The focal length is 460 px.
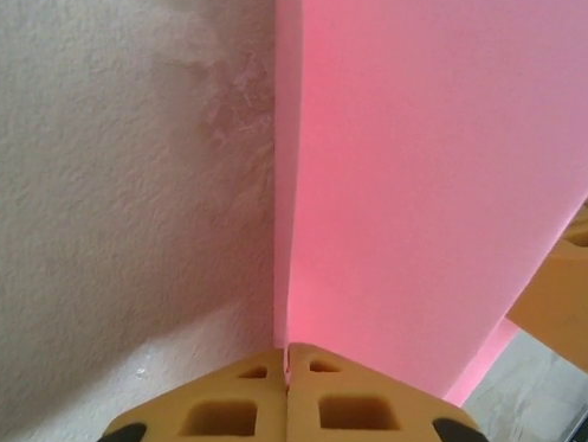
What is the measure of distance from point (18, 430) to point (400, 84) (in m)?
0.11

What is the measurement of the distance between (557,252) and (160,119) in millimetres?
107

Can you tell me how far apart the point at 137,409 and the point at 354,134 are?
0.08 meters

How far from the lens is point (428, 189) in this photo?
0.12 m

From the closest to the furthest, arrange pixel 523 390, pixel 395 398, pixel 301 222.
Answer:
pixel 395 398
pixel 301 222
pixel 523 390

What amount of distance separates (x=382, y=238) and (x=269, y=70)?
52mm

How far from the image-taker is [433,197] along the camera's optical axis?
0.13 metres

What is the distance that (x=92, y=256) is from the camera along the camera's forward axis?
8.6 cm

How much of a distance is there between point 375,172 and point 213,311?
53 mm

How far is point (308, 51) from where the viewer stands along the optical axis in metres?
0.11

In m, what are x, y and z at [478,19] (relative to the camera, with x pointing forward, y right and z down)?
(0.127, 0.052, -0.056)

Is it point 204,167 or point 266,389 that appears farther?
point 204,167

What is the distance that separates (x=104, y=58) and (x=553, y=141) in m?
0.12

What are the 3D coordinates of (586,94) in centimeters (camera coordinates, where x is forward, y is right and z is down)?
(14.1, 9.0, -3.9)

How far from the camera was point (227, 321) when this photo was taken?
114mm

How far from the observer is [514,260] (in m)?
0.13

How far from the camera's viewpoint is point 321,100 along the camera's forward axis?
0.11 m

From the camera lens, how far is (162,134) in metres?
0.09

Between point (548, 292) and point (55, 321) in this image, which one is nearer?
point (55, 321)

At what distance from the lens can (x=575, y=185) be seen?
0.14m

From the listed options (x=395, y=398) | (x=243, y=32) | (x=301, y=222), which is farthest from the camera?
(x=301, y=222)

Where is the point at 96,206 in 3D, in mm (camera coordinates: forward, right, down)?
(84, -36, -3)

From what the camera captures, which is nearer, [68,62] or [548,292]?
[68,62]
